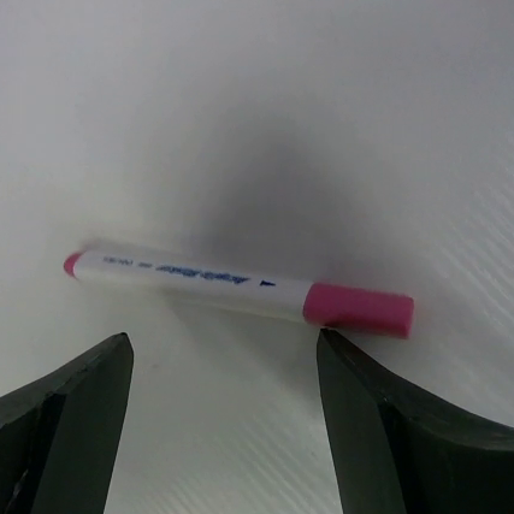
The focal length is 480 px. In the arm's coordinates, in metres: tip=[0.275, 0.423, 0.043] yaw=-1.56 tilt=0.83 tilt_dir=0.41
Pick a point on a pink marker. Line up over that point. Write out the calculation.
Pink marker: pixel (314, 302)
Spot straight below the gripper: (238, 334)
Error right in the image ≈ 0.027 m
Error up in the image ≈ 0.013 m
Image right, in the arm's axes = (cos(yaw), sin(yaw)) = (cos(-1.56), sin(-1.56)) = (0.011, -1.000)
Image up, in the arm's axes = (-sin(yaw), cos(yaw)) = (1.000, 0.011)
Move = error right × image right + error up × image up = 0.027 × (0.011, -1.000) + 0.013 × (1.000, 0.011) = (0.013, -0.027) m
Goal = tip + move = (0.275, 0.423) + (0.013, -0.027) = (0.288, 0.396) m
Distance to move = √(0.013² + (-0.027)²) = 0.030 m
Lined up to begin with (within 0.02 m)? 0.030 ≥ 0.02, so no
